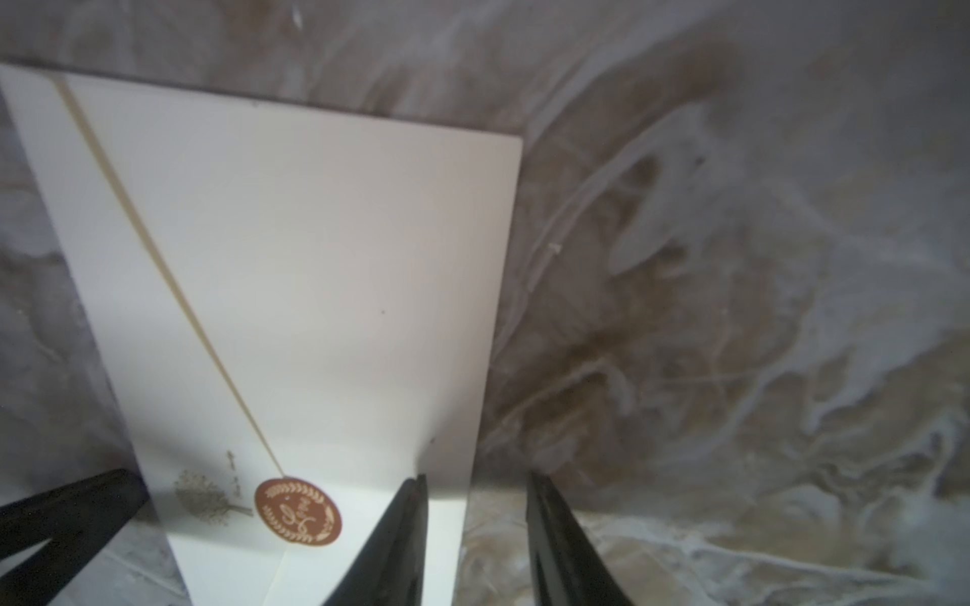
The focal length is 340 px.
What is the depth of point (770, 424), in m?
0.078
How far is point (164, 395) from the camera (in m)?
0.101
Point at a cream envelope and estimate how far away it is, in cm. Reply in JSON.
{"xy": [284, 243], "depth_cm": 7.8}
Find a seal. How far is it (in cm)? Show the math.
Pixel: (298, 512)
Edges: (260, 484), (336, 539)
Size in the image = sqrt((336 - 260)^2 + (539 - 484)^2) = 94 px
Actual size ≈ 3.0 cm
Distance from the camera = focal length * actual size / size in the image = 340 * 3.0 / 94 = 10.9 cm
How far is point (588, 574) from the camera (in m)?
0.061
